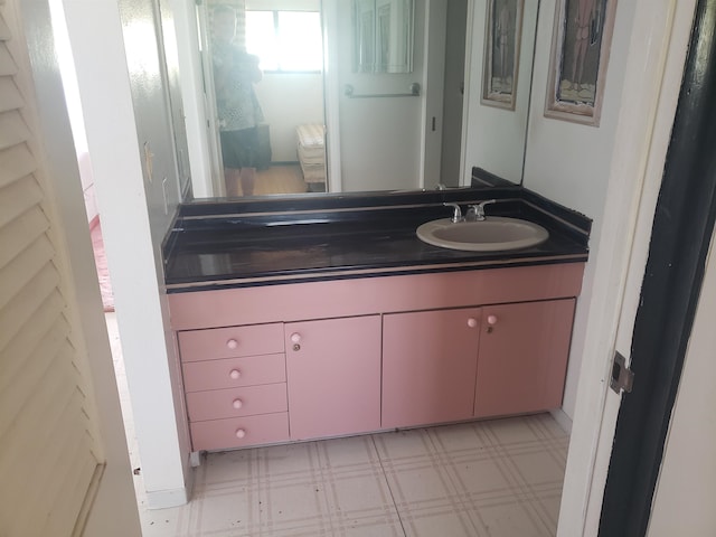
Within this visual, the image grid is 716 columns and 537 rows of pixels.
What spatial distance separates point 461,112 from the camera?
2.39 metres

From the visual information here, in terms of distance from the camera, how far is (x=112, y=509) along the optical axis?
2.61ft

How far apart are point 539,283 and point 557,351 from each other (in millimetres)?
309

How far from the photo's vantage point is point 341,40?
7.11 feet

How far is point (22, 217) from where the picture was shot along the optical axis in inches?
23.0

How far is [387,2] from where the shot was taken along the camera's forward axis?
2146 millimetres

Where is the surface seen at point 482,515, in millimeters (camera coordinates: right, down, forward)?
(410, 811, 1858)

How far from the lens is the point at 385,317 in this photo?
1963 millimetres

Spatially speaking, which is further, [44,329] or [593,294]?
[593,294]

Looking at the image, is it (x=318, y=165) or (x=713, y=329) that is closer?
(x=713, y=329)

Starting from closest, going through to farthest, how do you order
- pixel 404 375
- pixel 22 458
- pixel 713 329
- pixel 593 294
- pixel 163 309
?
1. pixel 22 458
2. pixel 713 329
3. pixel 593 294
4. pixel 163 309
5. pixel 404 375

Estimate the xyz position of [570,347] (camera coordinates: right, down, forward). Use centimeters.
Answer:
(81, 30, 216)

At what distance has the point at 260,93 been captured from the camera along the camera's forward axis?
82.6 inches

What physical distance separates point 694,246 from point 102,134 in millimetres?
1350

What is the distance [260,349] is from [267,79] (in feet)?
3.27

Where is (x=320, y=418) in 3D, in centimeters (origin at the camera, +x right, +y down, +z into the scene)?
(-14, 55, 206)

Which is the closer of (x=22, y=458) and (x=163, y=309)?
(x=22, y=458)

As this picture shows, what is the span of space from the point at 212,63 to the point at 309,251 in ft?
2.52

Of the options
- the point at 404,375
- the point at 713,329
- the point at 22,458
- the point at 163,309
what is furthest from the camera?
the point at 404,375

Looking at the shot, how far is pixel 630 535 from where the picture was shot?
90cm

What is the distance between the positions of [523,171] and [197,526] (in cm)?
183

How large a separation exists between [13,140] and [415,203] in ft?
6.23

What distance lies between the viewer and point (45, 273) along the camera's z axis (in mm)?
629
